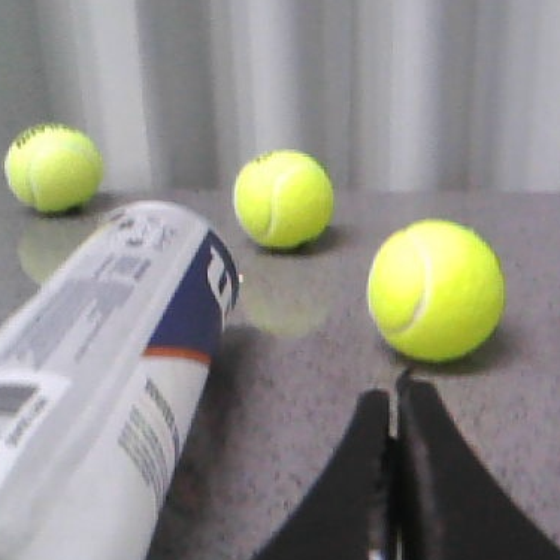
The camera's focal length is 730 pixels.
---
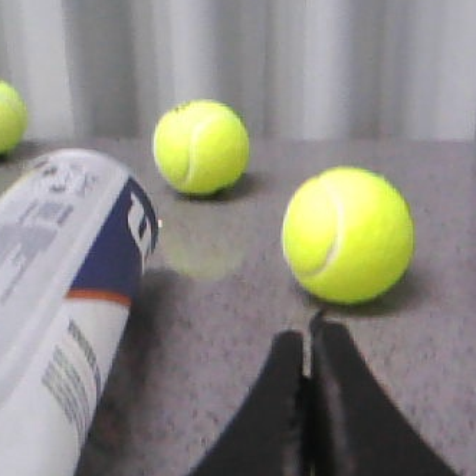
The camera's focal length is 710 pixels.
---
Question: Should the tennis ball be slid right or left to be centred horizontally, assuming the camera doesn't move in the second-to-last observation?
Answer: left

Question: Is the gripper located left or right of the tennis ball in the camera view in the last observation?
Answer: left

